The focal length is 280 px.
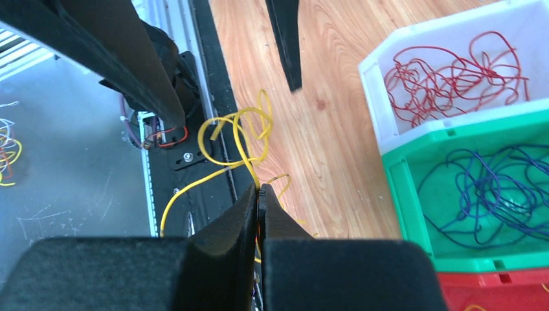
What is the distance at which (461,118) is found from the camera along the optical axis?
251mm

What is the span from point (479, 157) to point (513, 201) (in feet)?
0.175

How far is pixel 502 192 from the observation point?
0.949ft

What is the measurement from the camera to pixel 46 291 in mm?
29

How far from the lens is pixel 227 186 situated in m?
0.383

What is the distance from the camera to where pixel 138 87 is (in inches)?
4.54

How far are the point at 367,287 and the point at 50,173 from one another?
0.592m

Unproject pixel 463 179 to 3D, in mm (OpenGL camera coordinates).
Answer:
(210, -28, -302)

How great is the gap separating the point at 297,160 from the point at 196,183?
146 millimetres

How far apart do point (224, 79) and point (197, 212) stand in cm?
21.8

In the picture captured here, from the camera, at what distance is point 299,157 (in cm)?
36.7

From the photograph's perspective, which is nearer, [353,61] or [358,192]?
[358,192]

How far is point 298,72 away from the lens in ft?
0.411

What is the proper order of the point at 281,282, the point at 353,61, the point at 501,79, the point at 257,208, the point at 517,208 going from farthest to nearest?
the point at 353,61 > the point at 501,79 > the point at 517,208 > the point at 257,208 > the point at 281,282

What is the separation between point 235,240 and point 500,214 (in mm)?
326

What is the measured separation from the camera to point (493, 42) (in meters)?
0.303

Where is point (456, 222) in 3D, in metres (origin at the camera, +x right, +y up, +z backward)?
(0.196, -0.073, -0.293)

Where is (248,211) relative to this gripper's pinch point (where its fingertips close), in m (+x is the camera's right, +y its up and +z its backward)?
(-0.002, -0.001, 0.048)

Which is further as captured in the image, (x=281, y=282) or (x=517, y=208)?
(x=517, y=208)

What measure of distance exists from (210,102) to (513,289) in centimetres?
42.6

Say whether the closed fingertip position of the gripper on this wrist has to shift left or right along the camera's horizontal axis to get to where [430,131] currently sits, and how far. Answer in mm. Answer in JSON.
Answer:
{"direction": "right", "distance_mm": 153}

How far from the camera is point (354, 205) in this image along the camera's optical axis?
0.330 meters

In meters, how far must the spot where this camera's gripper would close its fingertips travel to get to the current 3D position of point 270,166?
0.225

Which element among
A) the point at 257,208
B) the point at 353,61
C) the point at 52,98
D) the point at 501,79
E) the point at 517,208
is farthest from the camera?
the point at 52,98

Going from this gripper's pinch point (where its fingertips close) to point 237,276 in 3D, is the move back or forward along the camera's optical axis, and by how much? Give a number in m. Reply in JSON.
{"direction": "back", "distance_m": 0.094}

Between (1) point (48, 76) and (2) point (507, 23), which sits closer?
(2) point (507, 23)

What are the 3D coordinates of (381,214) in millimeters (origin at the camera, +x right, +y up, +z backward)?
(126, -70, -319)
